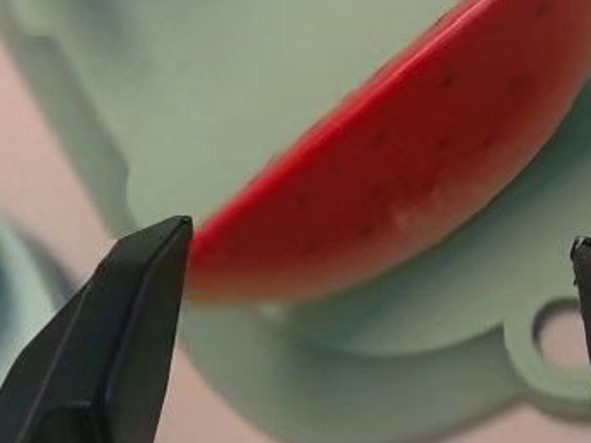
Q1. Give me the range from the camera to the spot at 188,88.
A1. 25.5 cm

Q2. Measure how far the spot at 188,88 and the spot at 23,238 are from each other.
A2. 9.9 cm

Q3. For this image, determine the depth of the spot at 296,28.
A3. 23.5 cm

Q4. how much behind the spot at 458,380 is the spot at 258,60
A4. 4.4 cm

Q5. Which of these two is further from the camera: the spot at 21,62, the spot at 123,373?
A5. the spot at 21,62

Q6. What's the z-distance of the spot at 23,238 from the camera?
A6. 28.7 cm

